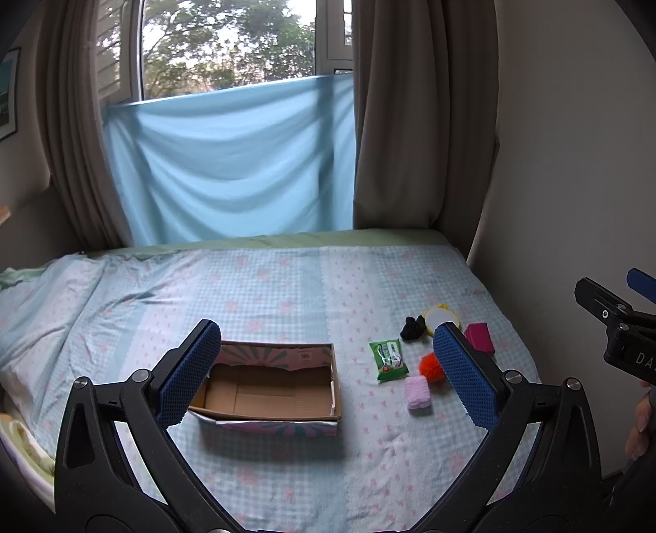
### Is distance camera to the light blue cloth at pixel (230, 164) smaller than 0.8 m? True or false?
false

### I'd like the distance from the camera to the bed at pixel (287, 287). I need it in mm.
776 mm

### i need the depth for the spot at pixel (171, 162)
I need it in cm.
98.0 cm

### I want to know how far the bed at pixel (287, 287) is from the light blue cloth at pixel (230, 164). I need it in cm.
65.1 cm

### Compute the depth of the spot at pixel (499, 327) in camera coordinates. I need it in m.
0.595 m

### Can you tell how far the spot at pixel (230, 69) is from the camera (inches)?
32.4 in

